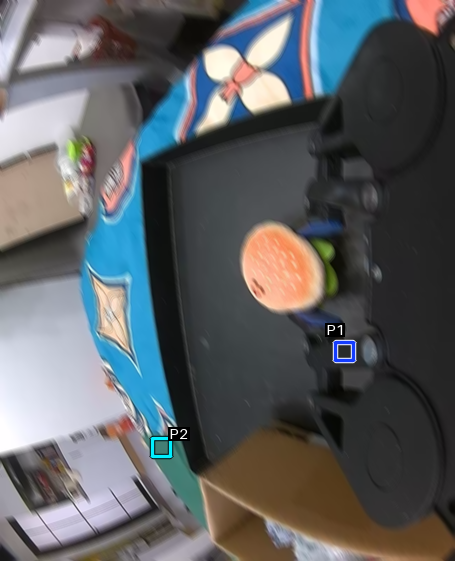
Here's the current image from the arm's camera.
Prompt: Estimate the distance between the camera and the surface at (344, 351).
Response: 67 mm

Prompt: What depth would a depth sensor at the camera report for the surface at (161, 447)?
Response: 434 mm

